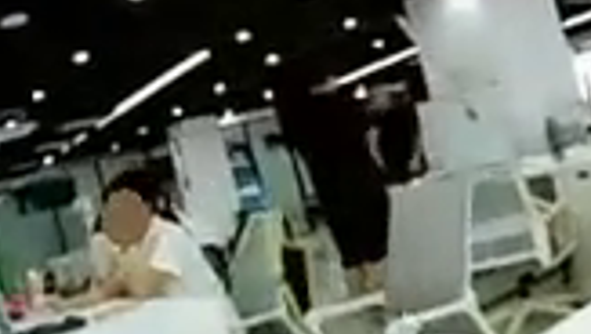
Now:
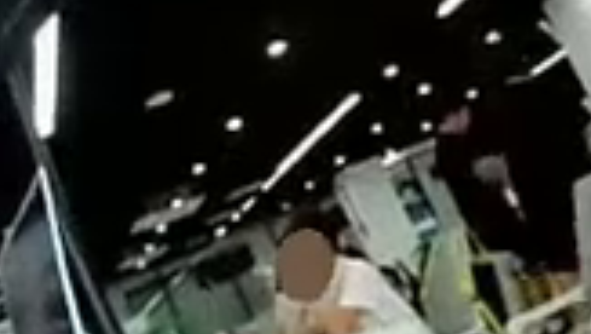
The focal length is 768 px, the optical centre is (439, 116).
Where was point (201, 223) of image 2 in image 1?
[30, 148]
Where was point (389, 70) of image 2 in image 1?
[242, 35]
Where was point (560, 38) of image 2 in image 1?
[414, 36]
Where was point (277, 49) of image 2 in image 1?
out of view
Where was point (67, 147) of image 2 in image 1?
out of view
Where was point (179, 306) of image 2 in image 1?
out of view
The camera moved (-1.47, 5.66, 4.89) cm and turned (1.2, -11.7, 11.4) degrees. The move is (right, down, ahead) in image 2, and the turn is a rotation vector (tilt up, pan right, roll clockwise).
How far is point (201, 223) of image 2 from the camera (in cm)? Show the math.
Match in image 1: (30, 148)
Lens distortion: too large to triangulate
Depth ≈ 527.0 cm
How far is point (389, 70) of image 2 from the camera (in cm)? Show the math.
Match in image 1: (242, 35)
Lens distortion: too large to triangulate
Depth ≈ 532.5 cm
